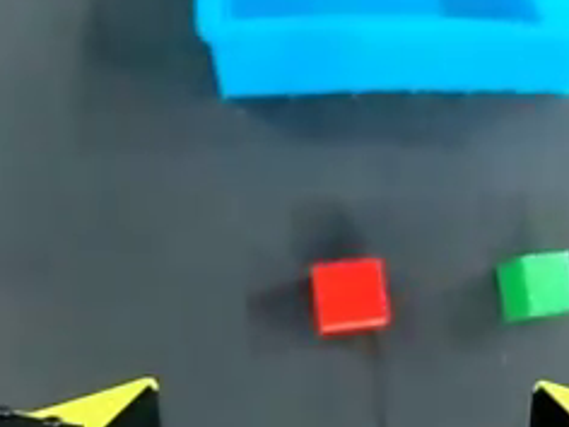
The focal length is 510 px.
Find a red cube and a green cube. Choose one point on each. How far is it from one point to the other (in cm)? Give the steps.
Red cube: at (353, 285), depth ≈ 22.4 cm
Green cube: at (541, 288), depth ≈ 23.5 cm
Offset across the image ≈ 9.3 cm
Depth offset = 23.5 − 22.4 = 1.1 cm
Straight-line distance = √(offset across the image² + depth offset²) = √(9.3² + 1.1²) = 9.4 cm
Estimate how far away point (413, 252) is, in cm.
26.1
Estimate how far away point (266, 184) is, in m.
0.263
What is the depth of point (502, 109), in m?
0.295
